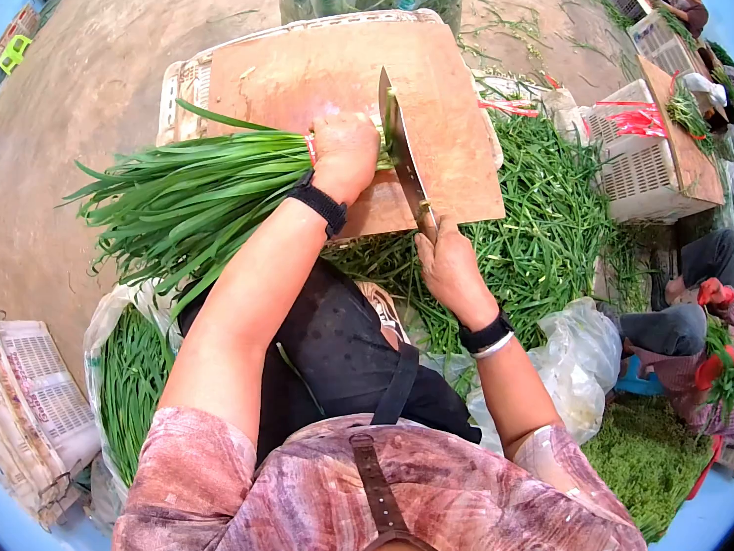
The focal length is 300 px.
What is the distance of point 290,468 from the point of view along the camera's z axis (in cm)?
20.2

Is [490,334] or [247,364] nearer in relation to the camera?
[247,364]

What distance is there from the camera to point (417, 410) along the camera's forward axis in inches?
15.28

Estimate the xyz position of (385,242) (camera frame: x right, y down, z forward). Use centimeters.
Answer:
(4.6, -8.1, 74.4)

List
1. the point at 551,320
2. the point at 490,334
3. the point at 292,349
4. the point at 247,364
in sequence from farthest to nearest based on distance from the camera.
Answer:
the point at 551,320
the point at 292,349
the point at 490,334
the point at 247,364

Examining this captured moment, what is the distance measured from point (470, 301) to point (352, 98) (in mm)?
340

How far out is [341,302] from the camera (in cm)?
40.7

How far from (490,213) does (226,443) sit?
17.17 inches

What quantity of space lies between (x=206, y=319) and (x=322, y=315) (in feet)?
0.639

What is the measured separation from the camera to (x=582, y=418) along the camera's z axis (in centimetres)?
54.3

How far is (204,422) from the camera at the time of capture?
16.2 centimetres

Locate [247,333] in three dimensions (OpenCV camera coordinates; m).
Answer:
(-0.092, 0.046, 0.220)

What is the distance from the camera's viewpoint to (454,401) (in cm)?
42.2

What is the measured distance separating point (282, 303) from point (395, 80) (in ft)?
1.282

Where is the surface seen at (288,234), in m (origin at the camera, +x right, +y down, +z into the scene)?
(-0.067, -0.034, 0.251)

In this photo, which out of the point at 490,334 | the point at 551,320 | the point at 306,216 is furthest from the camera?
the point at 551,320

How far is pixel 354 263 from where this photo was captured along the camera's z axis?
30.40 inches

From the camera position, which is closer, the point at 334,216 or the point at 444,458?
the point at 444,458

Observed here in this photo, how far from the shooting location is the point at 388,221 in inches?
16.40

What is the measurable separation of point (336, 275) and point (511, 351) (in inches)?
10.28

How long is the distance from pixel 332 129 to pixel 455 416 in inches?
16.55

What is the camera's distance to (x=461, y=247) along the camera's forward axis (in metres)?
0.317
